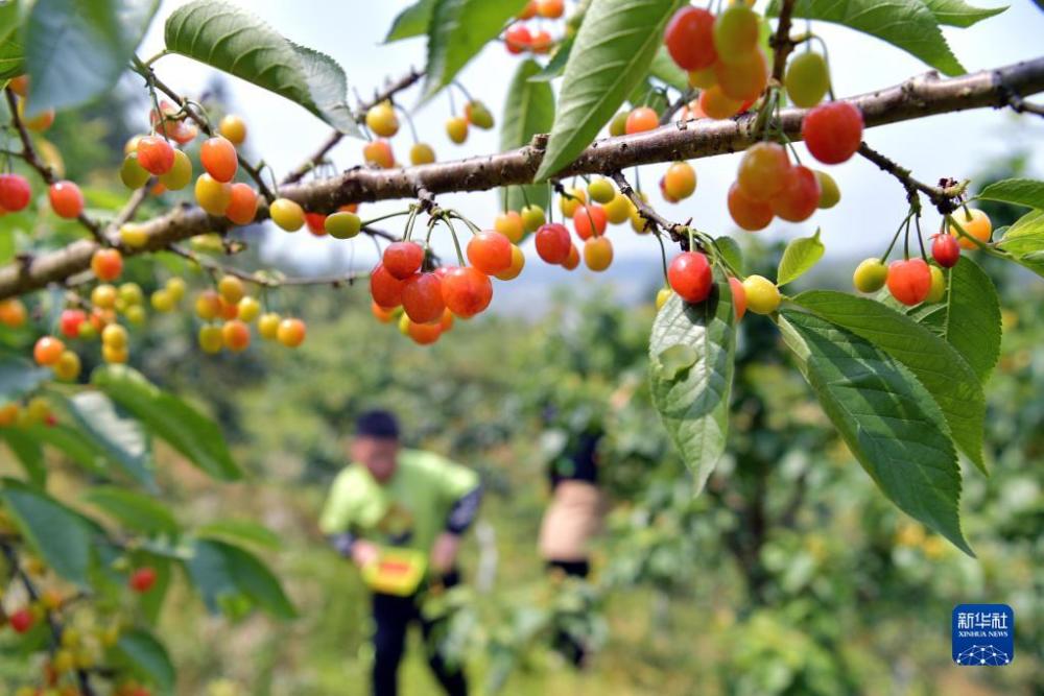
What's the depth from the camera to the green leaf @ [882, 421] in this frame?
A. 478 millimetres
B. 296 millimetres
B
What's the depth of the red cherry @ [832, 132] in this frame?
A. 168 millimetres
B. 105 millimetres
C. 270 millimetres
C
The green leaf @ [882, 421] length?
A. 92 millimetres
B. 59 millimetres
A
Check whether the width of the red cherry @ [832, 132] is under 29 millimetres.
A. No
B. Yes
B
